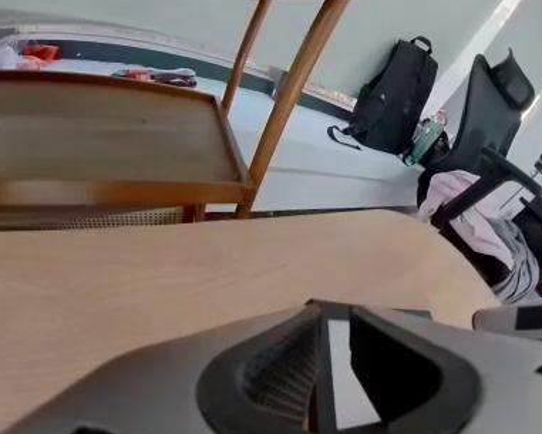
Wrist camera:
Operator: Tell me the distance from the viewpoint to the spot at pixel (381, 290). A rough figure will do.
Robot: around 21 centimetres
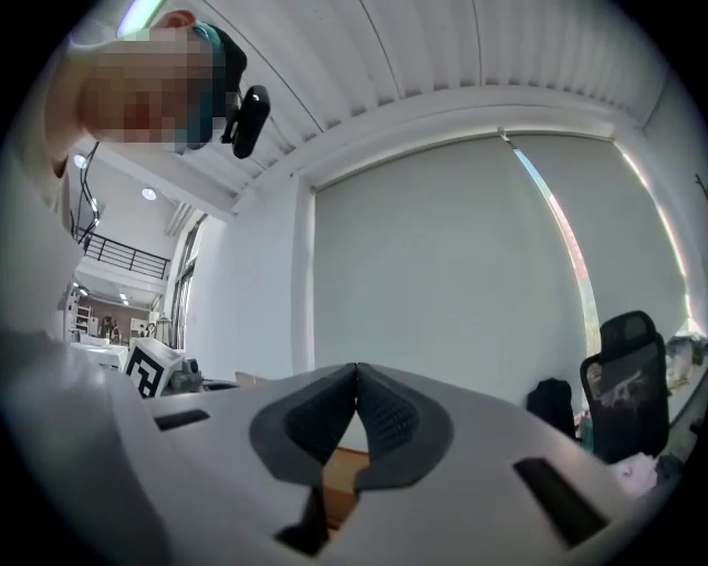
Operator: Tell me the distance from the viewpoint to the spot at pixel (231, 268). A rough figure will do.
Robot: around 149 centimetres
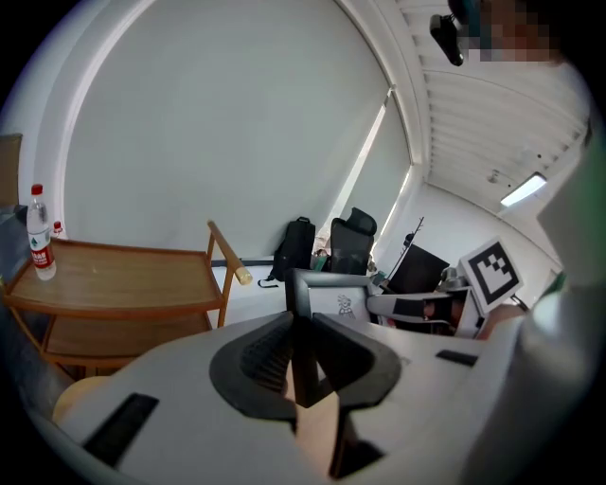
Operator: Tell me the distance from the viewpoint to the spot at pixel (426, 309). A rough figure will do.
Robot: around 12 centimetres
